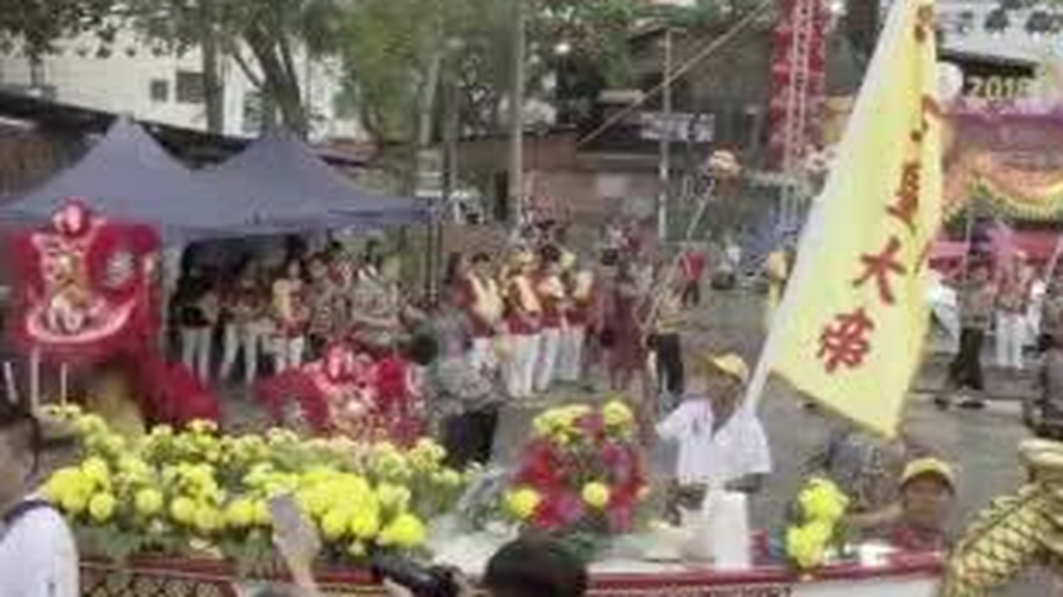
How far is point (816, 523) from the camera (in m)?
4.457
